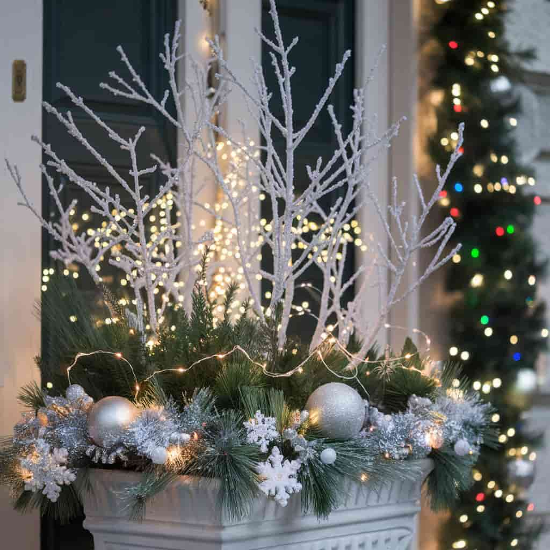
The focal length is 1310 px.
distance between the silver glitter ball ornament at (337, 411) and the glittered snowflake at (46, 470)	0.40 m
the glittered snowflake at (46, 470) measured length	0.09 m
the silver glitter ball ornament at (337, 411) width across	0.08 m
